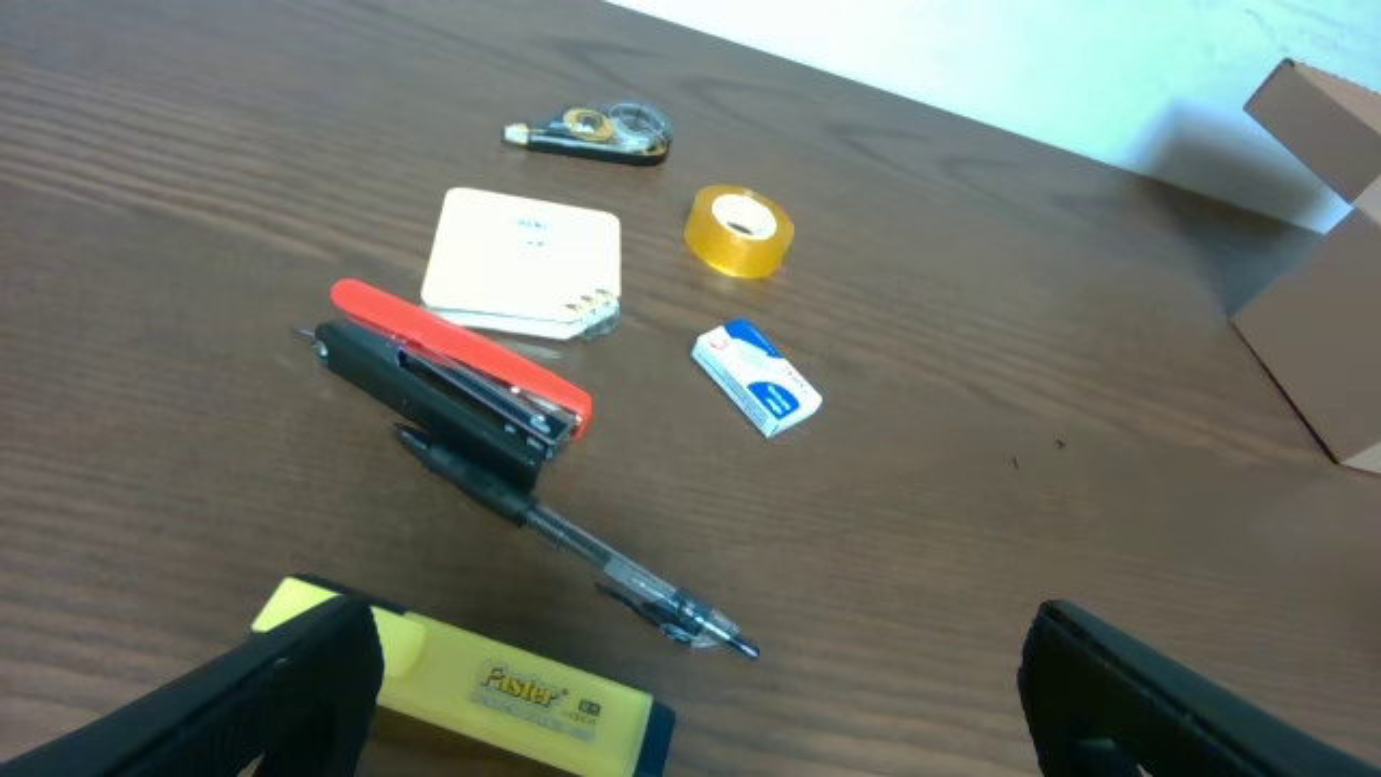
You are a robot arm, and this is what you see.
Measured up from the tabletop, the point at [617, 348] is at 0.0 cm.
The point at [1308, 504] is 0.0 cm above the tabletop.
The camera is 21.8 cm above the tabletop.
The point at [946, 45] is 4.6 cm above the tabletop.
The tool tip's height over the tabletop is 12.8 cm.
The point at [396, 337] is 1.9 cm above the tabletop.
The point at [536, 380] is 2.0 cm above the tabletop.
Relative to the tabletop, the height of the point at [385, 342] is 1.9 cm.
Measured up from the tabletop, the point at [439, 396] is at 1.9 cm.
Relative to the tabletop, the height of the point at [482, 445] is 1.7 cm.
